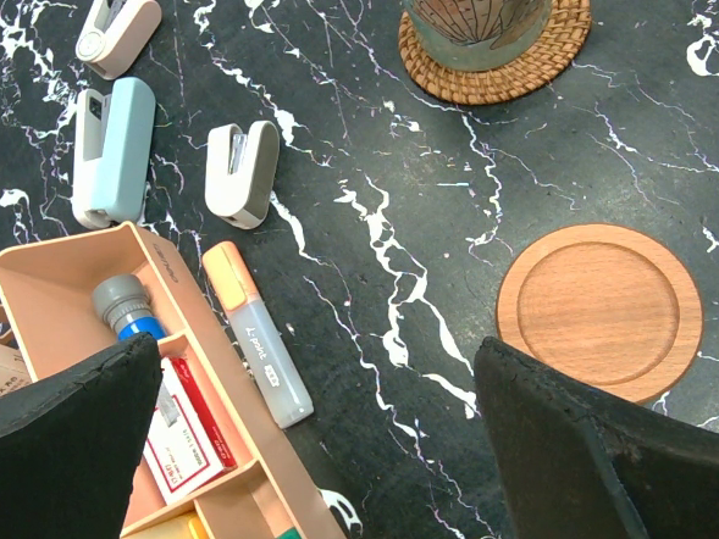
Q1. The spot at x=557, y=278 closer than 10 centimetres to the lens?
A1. no

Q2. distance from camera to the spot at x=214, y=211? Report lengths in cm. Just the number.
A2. 31.1

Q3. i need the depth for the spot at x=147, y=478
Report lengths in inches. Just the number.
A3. 10.4

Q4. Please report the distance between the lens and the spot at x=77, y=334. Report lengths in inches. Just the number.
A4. 11.4

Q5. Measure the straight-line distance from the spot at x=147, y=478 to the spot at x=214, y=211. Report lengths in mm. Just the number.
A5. 153

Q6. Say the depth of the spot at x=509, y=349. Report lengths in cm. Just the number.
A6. 13.2

